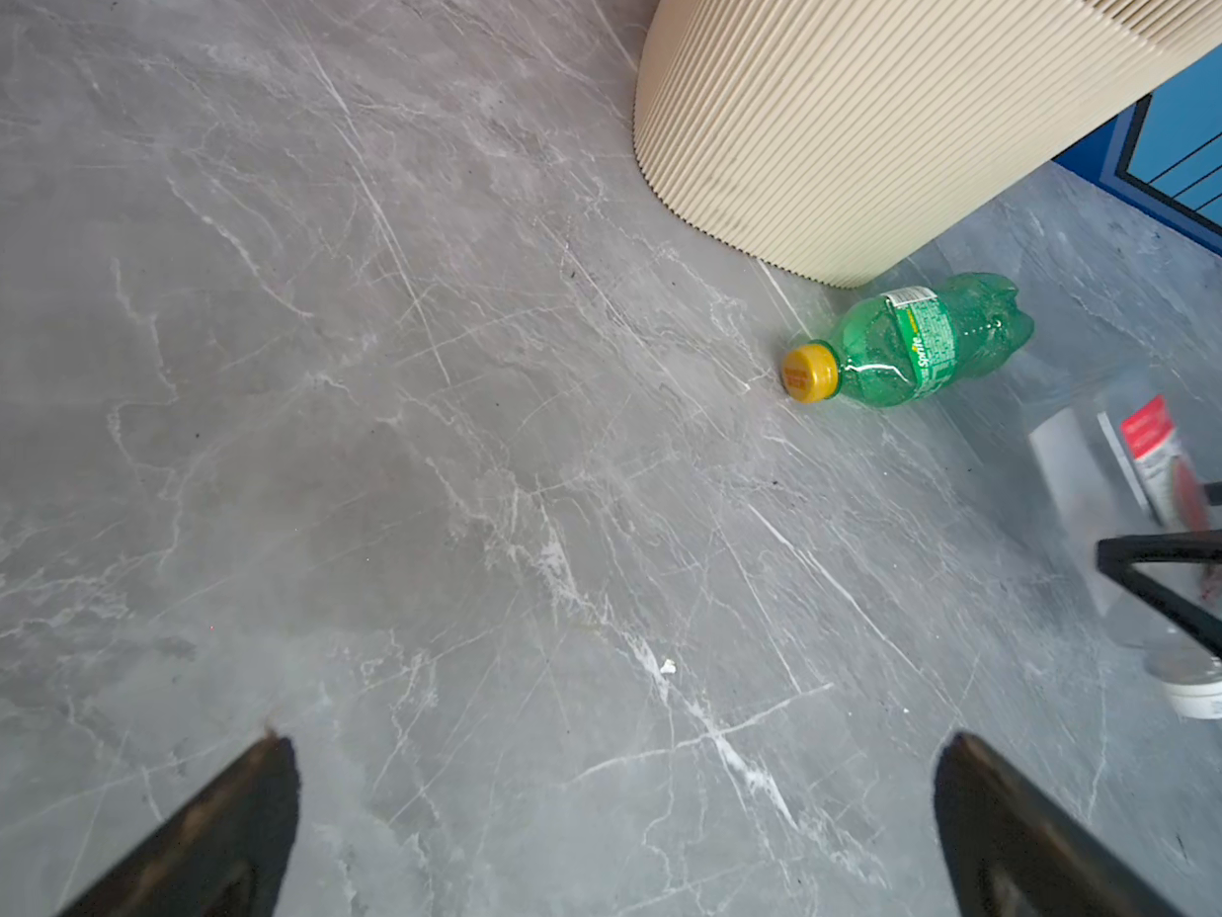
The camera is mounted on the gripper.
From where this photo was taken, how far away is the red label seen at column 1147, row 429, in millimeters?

Looks like 316mm.

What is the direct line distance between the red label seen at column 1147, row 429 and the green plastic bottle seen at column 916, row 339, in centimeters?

Roughly 11.1cm.

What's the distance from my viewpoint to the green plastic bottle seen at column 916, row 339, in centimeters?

It's about 37.3cm away.

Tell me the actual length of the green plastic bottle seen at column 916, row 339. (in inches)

around 5.9in

